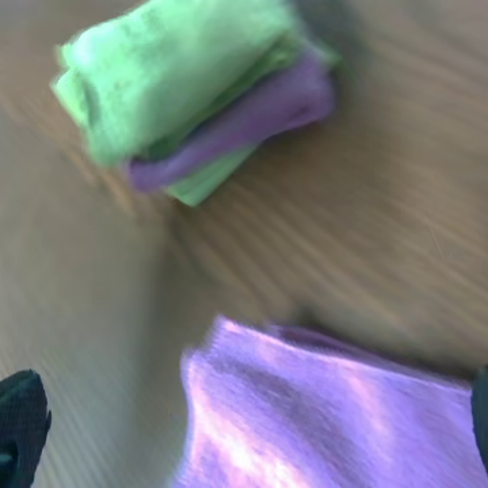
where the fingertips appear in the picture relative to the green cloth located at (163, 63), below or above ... Below.
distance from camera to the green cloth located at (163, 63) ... 28.9 cm.
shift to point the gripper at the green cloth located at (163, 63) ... Left 5.9 cm, up 5.9 cm.
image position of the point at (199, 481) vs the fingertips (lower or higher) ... Lower.
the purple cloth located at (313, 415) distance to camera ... 19.8 cm.
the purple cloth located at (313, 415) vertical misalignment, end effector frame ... Down 8.2 cm.
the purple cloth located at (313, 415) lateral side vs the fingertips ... Right.
